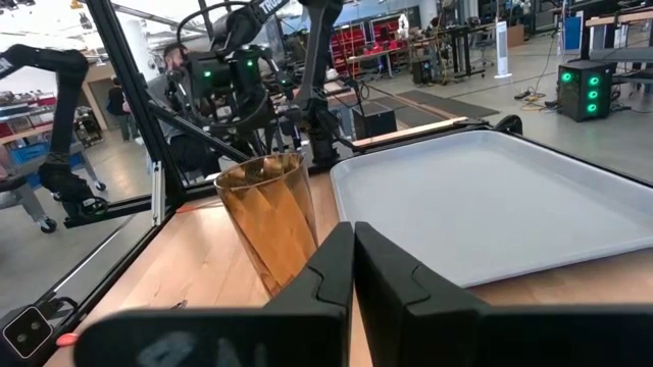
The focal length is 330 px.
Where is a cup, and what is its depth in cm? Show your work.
Pixel: (273, 219)
Endpoints: (243, 236), (311, 202)
Apparent size = √((311 - 243)² + (236 - 202)²) = 76 px
Physical size ≈ 7.0 cm
Depth = focal length · physical size / apparent size = 330 · 7.0 / 76 = 30.4 cm
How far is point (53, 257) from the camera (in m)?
2.835
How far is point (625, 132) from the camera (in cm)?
268.1
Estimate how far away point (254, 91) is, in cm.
62.1
